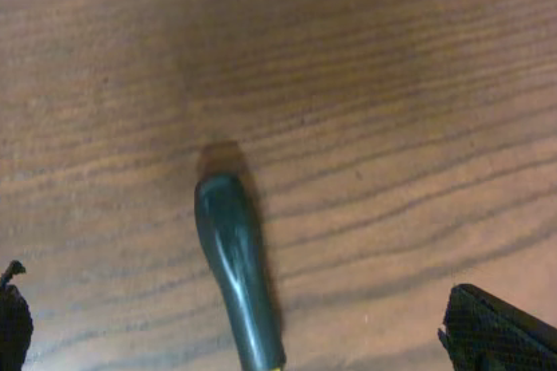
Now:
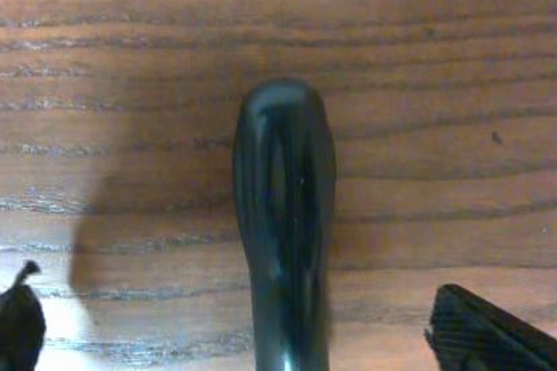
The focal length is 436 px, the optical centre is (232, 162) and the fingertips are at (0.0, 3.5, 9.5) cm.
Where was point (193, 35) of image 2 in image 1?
[158, 155]
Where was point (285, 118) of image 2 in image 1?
[219, 196]
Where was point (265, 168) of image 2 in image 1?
[215, 227]
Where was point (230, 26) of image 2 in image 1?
[179, 143]
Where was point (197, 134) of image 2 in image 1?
[172, 213]
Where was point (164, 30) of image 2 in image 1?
[139, 155]
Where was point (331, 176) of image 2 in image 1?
[255, 225]
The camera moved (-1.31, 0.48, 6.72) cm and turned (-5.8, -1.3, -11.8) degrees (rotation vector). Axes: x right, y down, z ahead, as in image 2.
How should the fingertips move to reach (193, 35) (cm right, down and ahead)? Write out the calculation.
Same point in image 1: (158, 155)
Lens distortion: small
Corrected for the turn = (158, 155) rotated by (5.8, 1.3, 11.8) degrees = (175, 97)
Shift in y = 97 - 35 = 62 px
Pixels from centre = 97 - 162 = -65 px
Depth = (focal length * move down - pixels from centre * move ahead) / shift = (436 * 0.48 - (-65) * 6.72) / 62 = (209.28 - (-436.8)) / 62 = 646.08 / 62 = 10.4 cm
Right of the camera = (x - centre x) * depth / focal length = (193 - 232) * 10.4 / 436 = -0.9 cm
Down from the camera = (y - centre y) * depth / focal length = (35 - 162) * 10.4 / 436 = -3.0 cm
Offset = (right, down, depth) - fingertips = (-0.9, -3.0, 10.4) - (0.0, 3.5, 9.5) = (-0.9, -6.5, 0.9) cm
Between the fingers? no
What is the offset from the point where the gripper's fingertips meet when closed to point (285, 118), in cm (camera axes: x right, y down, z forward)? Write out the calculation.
Same point in image 1: (219, 196)
Lens distortion: small
Corrected for the turn = (219, 196) rotated by (5.8, 1.3, 11.8) degrees = (227, 150)
Shift in x = 227 - 285 = -58 px
Pixels from centre = 227 - 232 = -5 px
Depth = (focal length * move right - pixels from centre * move ahead) / shift = (436 * (-1.31) - (-5) * 6.72) / (-58) = (-571.16 - (-33.6)) / (-58) = -537.56 / (-58) = 9.3 cm
Right of the camera = (x - centre x) * depth / focal length = (285 - 232) * 9.3 / 436 = 1.1 cm
Down from the camera = (y - centre y) * depth / focal length = (118 - 162) * 9.3 / 436 = -0.9 cm
Offset = (right, down, depth) - fingertips = (1.1, -0.9, 9.3) - (0.0, 3.5, 9.5) = (1.1, -4.4, -0.2) cm
Between the fingers? no
